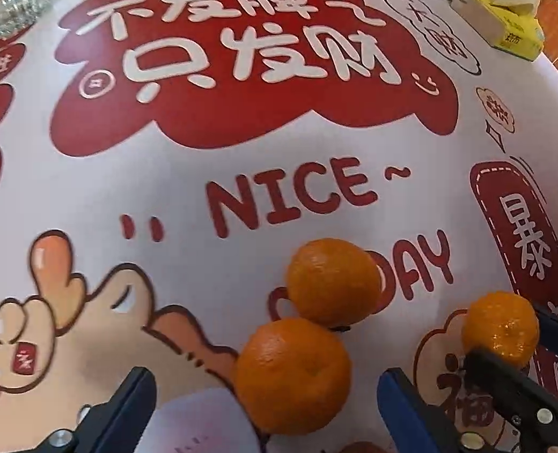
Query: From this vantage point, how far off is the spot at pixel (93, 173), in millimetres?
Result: ~157 millimetres
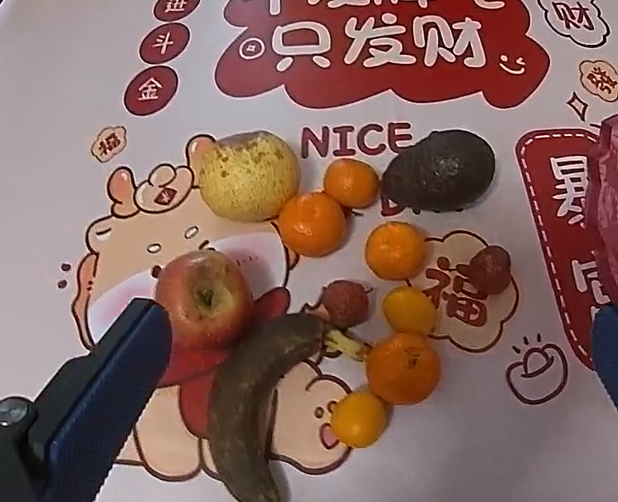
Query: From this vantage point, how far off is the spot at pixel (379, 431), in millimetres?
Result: ~289 millimetres
